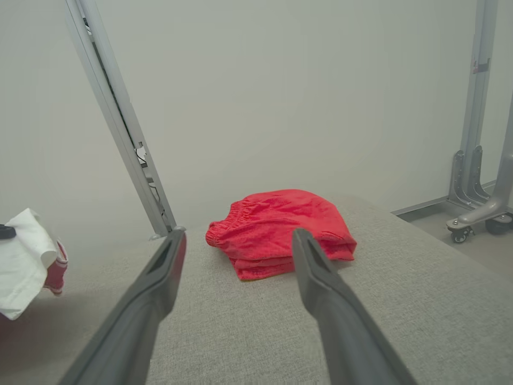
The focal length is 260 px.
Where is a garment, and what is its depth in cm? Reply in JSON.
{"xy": [250, 236], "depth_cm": 30.5}
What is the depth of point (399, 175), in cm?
85.6
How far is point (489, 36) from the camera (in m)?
0.721
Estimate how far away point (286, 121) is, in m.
0.733
